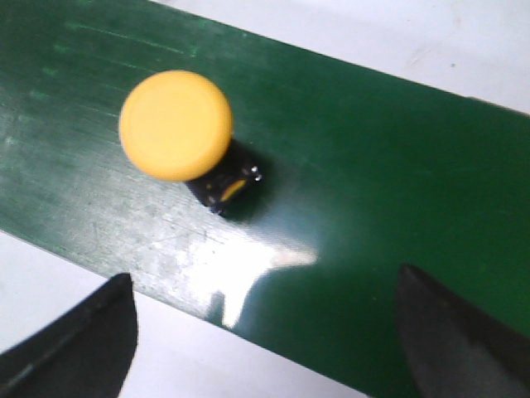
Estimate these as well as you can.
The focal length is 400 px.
Measure the sideways offset of the yellow button from the jaws. Round it. Tell me briefly.
My estimate is 3 cm to the left.
Still short of the yellow button after the jaws advance 6.8 cm straight ahead? Return a boolean.
false
Looking through the gripper camera, what's the vertical distance between the gripper's aim line and the yellow button? Round it. Tell me briefly.
Jog 5 cm up.
